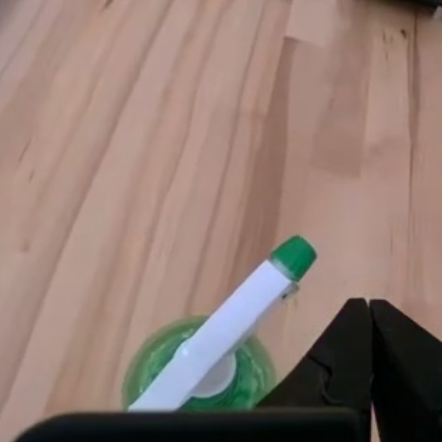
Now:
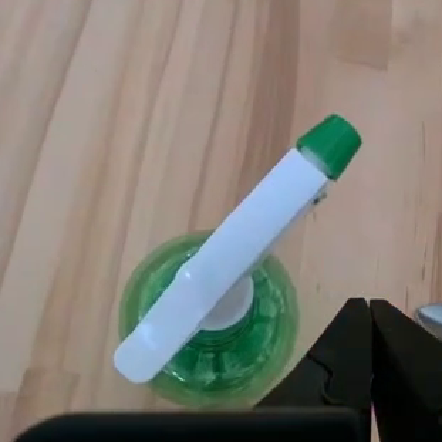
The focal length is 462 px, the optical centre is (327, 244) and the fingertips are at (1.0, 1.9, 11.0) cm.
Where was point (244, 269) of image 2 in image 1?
[229, 347]
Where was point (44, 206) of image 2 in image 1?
[63, 294]
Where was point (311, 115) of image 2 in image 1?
[295, 215]
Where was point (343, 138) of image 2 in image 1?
[302, 253]
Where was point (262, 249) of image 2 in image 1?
[243, 333]
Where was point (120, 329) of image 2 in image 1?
[122, 402]
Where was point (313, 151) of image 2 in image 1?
[280, 261]
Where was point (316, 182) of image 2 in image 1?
[282, 284]
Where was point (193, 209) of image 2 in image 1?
[190, 298]
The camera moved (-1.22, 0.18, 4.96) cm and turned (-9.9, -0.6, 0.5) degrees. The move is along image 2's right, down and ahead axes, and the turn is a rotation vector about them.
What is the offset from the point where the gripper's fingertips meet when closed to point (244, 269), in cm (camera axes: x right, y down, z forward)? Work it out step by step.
In image 1: (229, 347)
Lens distortion: small
Corrected for the turn = (229, 347) rotated by (9.9, 0.6, -0.5) degrees = (237, 266)
Shift in x = 237 - 244 = -7 px, too small to triangulate
Depth ≈ 12.7 cm
Right of the camera = (x - centre x) * depth / focal length = (244 - 327) * 12.7 / 462 = -2.3 cm
Down from the camera = (y - centre y) * depth / focal length = (269 - 244) * 12.7 / 462 = 0.7 cm
From the fingertips = (right, down, depth) - fingertips = (-2.3, 0.7, 12.7) - (1.0, 1.9, 11.0) = (-3.3, -1.2, 1.7) cm
Would the fingertips close on that exact spot? no
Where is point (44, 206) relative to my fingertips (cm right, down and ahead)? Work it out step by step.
In image 1: (63, 294)
Lens distortion: small
Corrected for the turn = (63, 294) rotated by (9.9, 0.6, -0.5) degrees = (71, 216)
Shift in x = 71 - 44 = 27 px
Pixels from centre = 71 - 327 = -256 px
Depth = (focal length * move right - pixels from centre * move ahead) / shift = (462 * (-1.22) - (-256) * 4.96) / 27 = (-563.64 - (-1269.76)) / 27 = 706.12 / 27 = 26.2 cm
Right of the camera ≈ -16.3 cm
Down from the camera ≈ -2.1 cm
From the fingertips = (right, down, depth) - fingertips = (-16.3, -2.1, 26.2) - (1.0, 1.9, 11.0) = (-17.3, -4.0, 15.2) cm
Would the fingertips close on that exact spot? no
